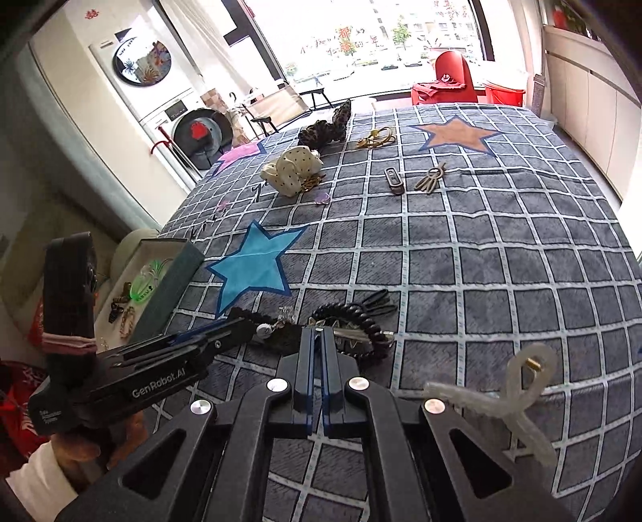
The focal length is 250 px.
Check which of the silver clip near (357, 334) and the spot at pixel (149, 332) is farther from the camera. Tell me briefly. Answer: The spot at pixel (149, 332) is deeper.
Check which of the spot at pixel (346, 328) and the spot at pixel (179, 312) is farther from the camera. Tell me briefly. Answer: The spot at pixel (179, 312) is deeper.
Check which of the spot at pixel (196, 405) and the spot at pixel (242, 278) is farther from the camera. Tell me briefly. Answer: The spot at pixel (242, 278) is deeper.
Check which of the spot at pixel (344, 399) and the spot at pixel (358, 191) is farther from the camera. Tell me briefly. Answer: The spot at pixel (358, 191) is deeper.
